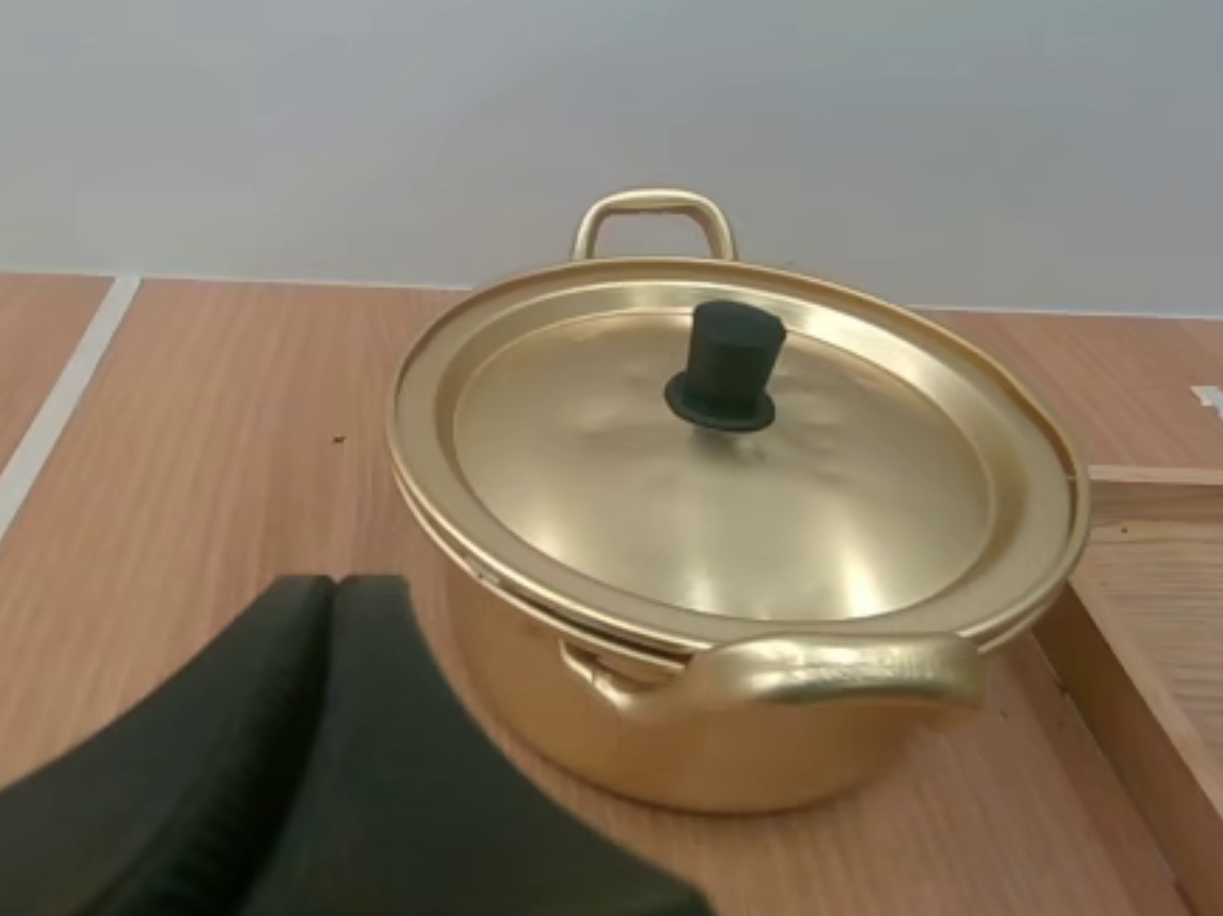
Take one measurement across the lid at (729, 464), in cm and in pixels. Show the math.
True span: about 16.7 cm
Edges: (449, 312), (1027, 625)
Span in the image = sqrt((1027 - 449)^2 + (625 - 312)^2) = 657 px
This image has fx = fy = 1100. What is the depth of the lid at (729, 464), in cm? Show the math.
Distance from the camera = focal length * true span / span in the image = 1100 * 16.7 / 657 = 28.0 cm
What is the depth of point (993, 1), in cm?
41.3
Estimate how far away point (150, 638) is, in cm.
29.9
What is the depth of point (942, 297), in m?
0.485
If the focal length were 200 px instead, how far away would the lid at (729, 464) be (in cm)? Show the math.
Distance from the camera = focal length * true span / span in the image = 200 * 16.7 / 657 = 5.1 cm
